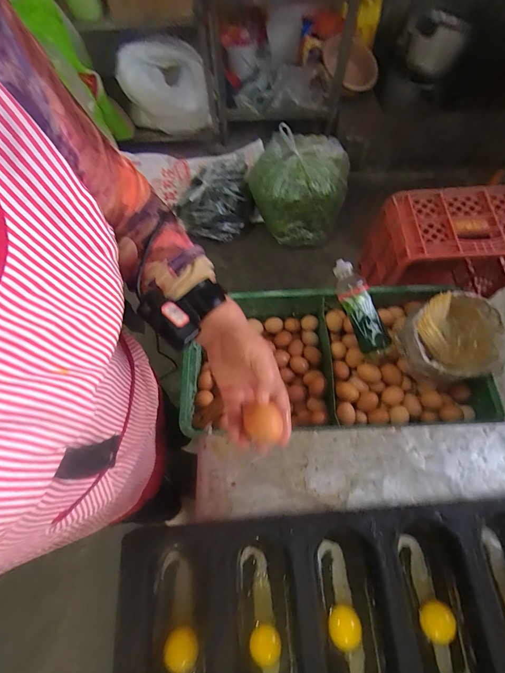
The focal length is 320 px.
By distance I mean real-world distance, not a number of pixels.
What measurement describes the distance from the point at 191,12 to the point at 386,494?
1.561 meters

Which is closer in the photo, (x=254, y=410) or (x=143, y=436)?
(x=254, y=410)

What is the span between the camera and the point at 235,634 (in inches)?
13.96

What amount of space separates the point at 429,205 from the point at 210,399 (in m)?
0.671

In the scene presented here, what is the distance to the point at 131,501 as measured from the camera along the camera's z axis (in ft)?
1.933

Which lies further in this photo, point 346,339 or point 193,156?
point 193,156

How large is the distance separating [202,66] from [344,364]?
4.376 feet

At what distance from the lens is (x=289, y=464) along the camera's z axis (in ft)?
1.433

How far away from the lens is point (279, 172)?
126.0 cm

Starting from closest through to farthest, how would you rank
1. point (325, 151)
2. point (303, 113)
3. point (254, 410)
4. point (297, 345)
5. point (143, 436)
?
1. point (254, 410)
2. point (143, 436)
3. point (297, 345)
4. point (325, 151)
5. point (303, 113)

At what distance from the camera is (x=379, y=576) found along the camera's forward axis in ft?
1.156

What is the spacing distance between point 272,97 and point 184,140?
0.463m

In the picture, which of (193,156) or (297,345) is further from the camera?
(193,156)

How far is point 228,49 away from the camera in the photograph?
141.8 cm

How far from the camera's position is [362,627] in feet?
1.195

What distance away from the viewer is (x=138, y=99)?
4.431 feet

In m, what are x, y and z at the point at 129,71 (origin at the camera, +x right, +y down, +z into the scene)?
(-0.500, -1.075, 1.290)

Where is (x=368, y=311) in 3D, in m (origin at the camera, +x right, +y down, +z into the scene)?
(0.251, -0.053, 0.683)

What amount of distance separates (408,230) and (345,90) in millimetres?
1280

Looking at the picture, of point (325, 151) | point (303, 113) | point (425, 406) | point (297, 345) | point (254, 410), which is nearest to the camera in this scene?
point (254, 410)

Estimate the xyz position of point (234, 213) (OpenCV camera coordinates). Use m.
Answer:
(-0.076, -0.523, 1.355)

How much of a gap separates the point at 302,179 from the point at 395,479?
114.7cm

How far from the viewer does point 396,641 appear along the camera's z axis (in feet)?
1.080
